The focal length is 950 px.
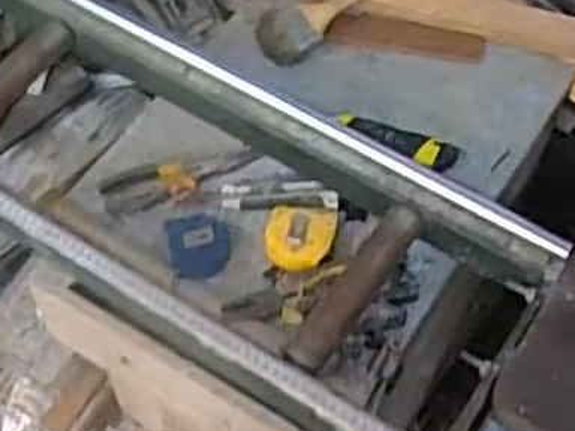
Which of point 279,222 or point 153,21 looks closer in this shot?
point 279,222

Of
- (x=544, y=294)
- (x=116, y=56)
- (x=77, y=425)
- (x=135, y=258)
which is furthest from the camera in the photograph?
(x=77, y=425)

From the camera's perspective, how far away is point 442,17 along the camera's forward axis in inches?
46.35

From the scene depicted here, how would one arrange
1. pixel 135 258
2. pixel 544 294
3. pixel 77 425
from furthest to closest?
1. pixel 77 425
2. pixel 135 258
3. pixel 544 294

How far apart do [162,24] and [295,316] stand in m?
0.70

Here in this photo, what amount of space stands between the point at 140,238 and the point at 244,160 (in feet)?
0.51

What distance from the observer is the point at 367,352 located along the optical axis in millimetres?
926

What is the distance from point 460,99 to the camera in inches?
44.39

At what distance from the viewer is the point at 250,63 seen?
114.6 cm

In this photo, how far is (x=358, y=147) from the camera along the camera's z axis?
955 mm

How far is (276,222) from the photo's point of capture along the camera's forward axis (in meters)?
0.98

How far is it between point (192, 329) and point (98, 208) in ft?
0.77

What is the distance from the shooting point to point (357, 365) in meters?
0.92

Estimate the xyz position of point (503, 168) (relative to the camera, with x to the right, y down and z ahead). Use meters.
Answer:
(0.241, -0.052, 1.063)

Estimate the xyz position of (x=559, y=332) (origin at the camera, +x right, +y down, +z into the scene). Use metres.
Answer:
(0.237, 0.103, 0.829)

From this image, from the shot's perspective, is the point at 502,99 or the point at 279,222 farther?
the point at 502,99

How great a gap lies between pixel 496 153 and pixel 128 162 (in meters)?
0.41

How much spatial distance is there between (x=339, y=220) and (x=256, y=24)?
0.30 metres

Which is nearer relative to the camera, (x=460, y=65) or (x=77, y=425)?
(x=460, y=65)

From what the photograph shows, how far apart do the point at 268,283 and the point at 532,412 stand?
295 millimetres

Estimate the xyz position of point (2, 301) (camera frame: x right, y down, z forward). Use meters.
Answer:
(-0.397, 0.120, 1.302)

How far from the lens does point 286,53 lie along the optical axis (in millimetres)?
1124

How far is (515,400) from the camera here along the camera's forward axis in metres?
0.82
